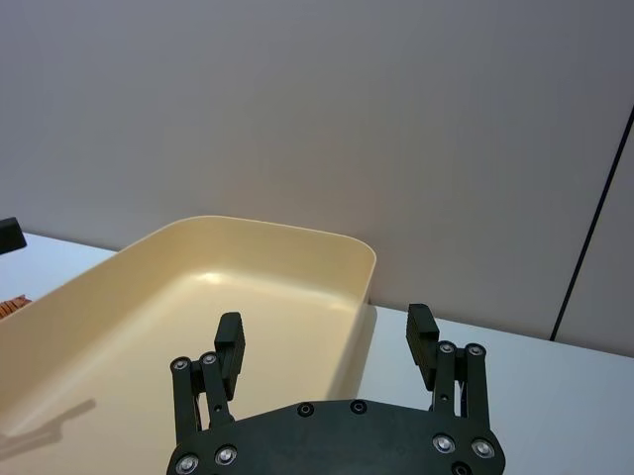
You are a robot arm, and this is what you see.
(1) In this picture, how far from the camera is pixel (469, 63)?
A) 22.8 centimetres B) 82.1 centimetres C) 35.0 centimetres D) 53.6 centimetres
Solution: C) 35.0 centimetres
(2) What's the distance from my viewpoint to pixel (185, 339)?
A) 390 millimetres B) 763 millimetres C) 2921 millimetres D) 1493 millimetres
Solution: A) 390 millimetres
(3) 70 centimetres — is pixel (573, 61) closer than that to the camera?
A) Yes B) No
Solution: A) Yes
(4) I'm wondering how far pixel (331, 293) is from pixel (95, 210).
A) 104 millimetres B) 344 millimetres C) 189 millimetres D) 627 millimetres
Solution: B) 344 millimetres
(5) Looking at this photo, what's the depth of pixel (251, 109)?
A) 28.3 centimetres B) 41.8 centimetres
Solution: B) 41.8 centimetres
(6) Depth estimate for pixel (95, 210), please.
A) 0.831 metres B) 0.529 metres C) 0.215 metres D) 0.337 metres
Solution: B) 0.529 metres
